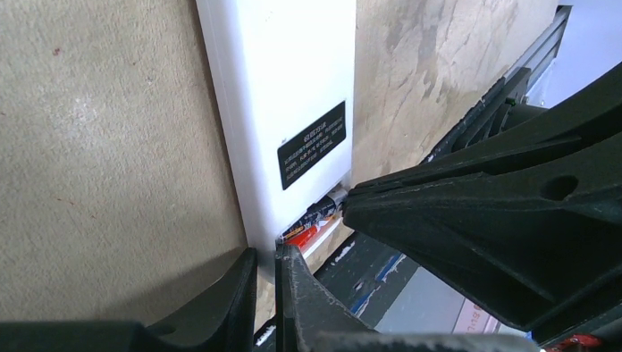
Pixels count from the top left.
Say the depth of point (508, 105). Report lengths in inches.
15.0 in.
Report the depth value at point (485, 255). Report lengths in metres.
0.138 m.
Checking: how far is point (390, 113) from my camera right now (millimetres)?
217 mm.
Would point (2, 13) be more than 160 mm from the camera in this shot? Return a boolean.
False
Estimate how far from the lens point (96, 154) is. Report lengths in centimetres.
9.1 cm.
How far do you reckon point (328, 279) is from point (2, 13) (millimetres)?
184 mm.
